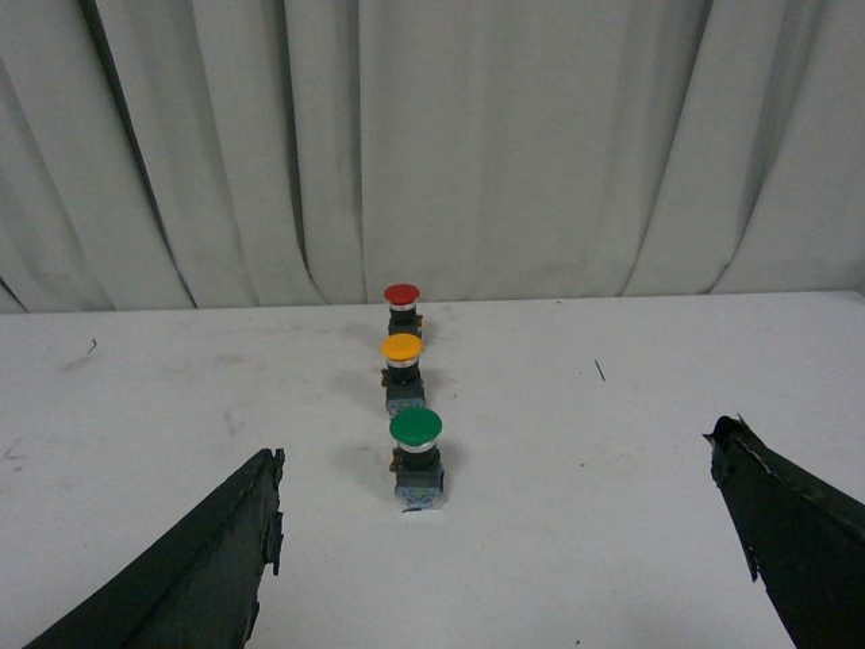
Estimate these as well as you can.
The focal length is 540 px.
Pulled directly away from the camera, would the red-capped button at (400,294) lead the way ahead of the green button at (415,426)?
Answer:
yes
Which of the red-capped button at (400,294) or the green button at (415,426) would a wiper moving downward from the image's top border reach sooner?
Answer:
the red-capped button
